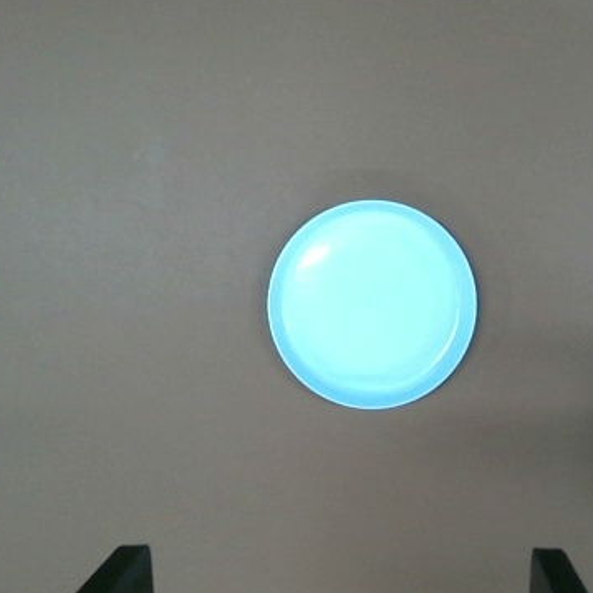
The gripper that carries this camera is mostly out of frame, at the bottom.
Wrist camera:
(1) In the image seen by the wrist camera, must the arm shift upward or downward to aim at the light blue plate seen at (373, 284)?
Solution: up
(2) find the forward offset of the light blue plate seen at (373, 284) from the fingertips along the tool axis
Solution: roughly 16.8 in
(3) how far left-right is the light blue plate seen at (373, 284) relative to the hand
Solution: 0.1 in right
